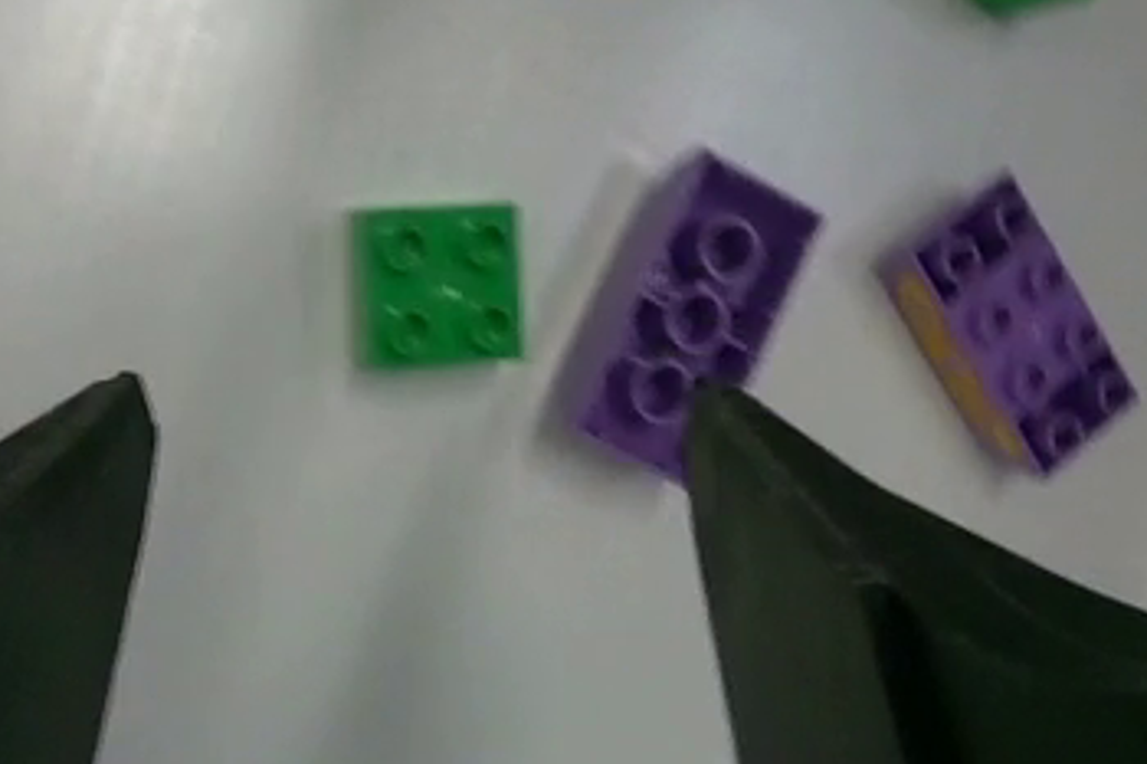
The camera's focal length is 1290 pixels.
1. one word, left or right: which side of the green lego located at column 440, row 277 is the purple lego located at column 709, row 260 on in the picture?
right
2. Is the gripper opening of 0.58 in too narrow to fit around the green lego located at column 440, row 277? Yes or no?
yes
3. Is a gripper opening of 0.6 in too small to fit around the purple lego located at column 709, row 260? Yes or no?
yes
